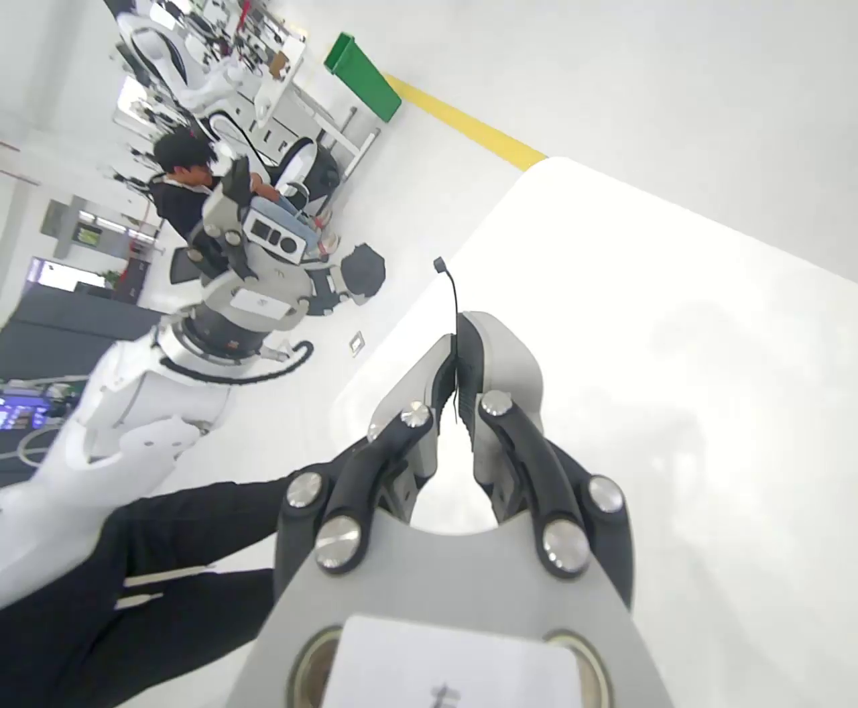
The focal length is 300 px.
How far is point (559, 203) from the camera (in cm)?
39.5
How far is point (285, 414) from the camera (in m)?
1.998
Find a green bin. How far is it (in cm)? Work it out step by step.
Position in the image: (363, 86)
Opposite edges: (352, 91), (375, 65)
Apparent span = sqrt((375 - 352)^2 + (91 - 65)^2) = 35 px
Actual span ≈ 22.0 cm
Depth = focal length * actual span / apparent span = 300 * 22.0 / 35 = 188.6 cm
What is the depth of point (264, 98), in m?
2.061
